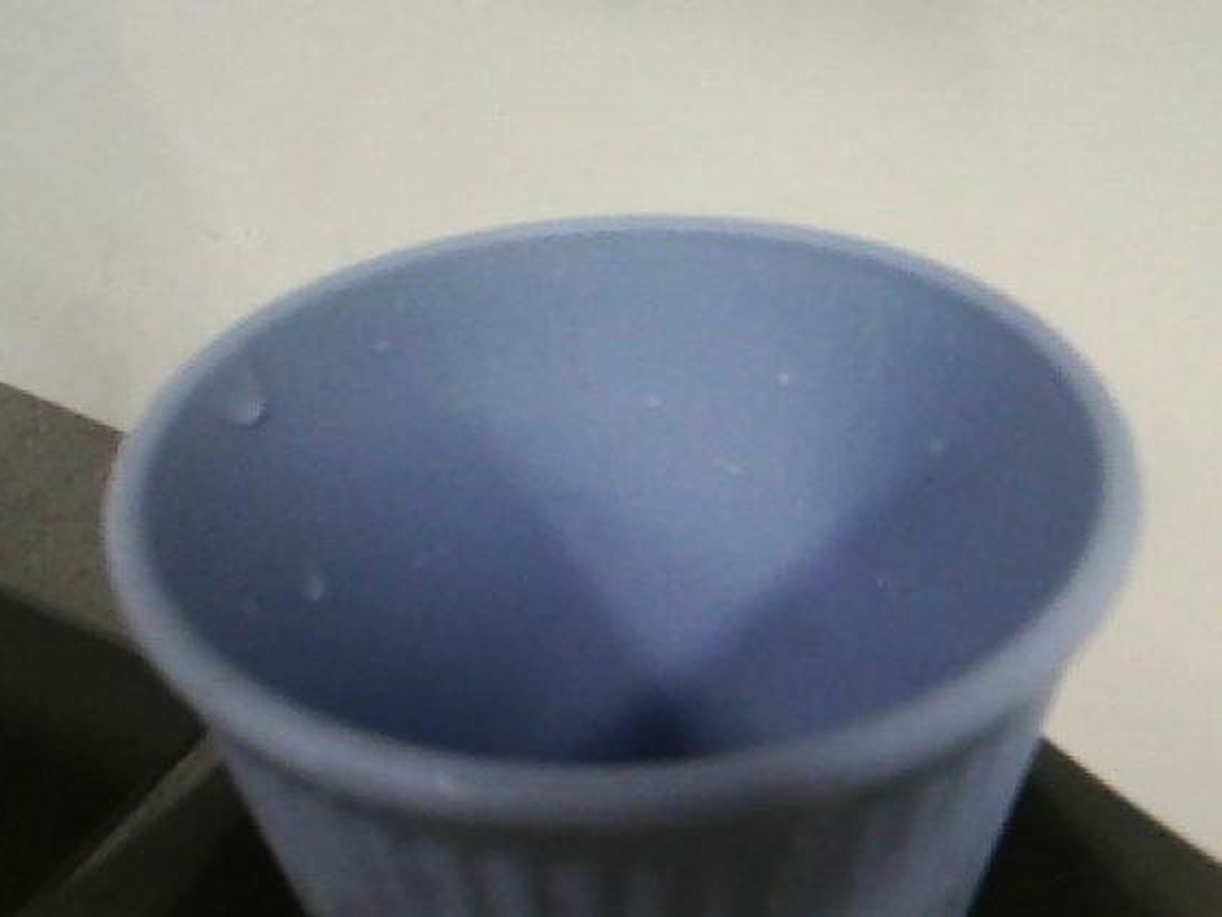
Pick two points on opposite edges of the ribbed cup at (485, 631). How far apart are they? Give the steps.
Physical size: about 6.4 cm
Edge pixels: (136, 631), (1092, 631)
Apparent size = 1092 - 136 = 956 px
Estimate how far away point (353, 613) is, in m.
0.116
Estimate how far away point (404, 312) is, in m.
0.116
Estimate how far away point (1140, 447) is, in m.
0.336
